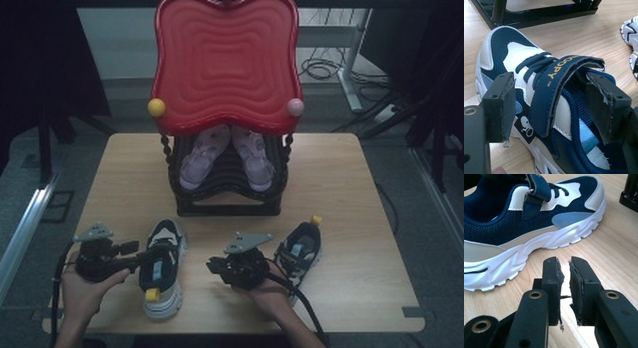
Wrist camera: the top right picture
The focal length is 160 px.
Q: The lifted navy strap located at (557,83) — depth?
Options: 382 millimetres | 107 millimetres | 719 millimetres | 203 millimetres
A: 107 millimetres
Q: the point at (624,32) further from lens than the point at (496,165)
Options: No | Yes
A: Yes
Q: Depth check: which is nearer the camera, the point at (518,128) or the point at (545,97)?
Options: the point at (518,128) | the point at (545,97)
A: the point at (545,97)
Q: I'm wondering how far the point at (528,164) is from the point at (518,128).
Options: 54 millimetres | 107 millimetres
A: 54 millimetres
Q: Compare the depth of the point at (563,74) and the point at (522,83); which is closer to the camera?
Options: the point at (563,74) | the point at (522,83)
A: the point at (563,74)
